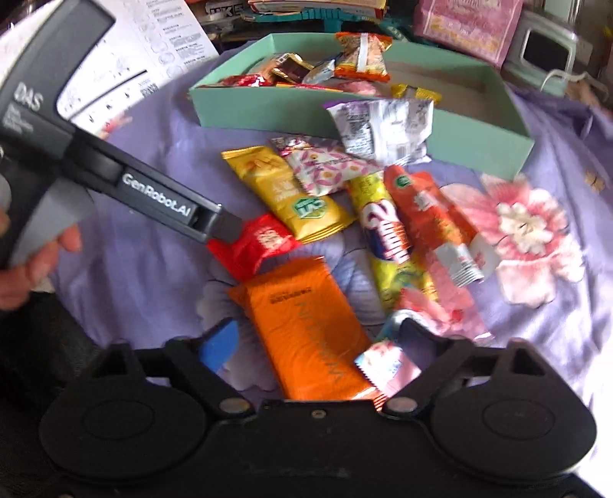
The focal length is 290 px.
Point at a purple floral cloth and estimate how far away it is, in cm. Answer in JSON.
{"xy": [141, 284], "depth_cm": 19.4}
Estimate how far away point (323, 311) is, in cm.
16.4
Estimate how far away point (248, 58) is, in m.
0.359
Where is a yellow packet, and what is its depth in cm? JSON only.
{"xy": [313, 218], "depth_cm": 21.0}
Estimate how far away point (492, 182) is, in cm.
25.5
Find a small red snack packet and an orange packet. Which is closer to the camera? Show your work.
Small red snack packet: pixel (264, 237), depth ≈ 20.0 cm
Orange packet: pixel (311, 334), depth ≈ 15.6 cm
Comparison: 15.6 < 20.0
Closer: orange packet
